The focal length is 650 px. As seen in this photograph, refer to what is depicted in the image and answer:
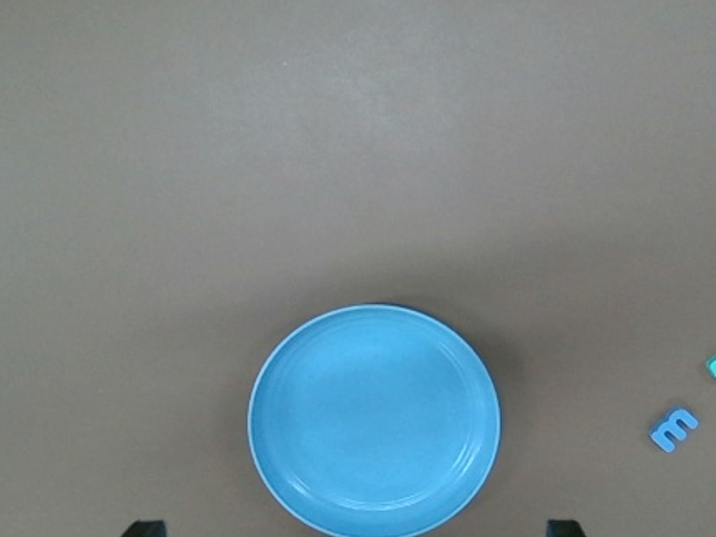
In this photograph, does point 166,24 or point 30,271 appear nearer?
point 166,24

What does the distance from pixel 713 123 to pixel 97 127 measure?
47.0 centimetres

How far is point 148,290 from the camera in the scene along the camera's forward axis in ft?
1.698

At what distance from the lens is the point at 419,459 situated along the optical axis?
52.1 centimetres

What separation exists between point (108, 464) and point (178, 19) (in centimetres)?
35.8

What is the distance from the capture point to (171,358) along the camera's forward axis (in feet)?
1.722

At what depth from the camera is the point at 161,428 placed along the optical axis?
534 millimetres

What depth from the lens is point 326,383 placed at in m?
0.517

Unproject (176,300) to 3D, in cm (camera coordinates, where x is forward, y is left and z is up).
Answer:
(51.8, 14.2, -2.5)

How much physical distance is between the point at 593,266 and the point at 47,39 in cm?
44.8

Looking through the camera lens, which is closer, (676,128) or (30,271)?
(676,128)

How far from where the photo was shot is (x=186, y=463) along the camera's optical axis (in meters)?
0.538

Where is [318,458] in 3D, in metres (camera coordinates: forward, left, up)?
(0.525, 0.032, -0.155)

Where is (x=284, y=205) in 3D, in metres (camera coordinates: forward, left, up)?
(0.504, 0.056, 0.048)

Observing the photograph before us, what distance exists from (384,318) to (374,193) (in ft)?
0.318

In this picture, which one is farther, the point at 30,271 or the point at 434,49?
the point at 30,271

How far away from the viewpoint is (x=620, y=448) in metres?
0.520

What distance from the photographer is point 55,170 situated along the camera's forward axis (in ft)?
1.662

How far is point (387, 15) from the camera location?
48.0cm

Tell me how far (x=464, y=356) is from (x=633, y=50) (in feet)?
0.868
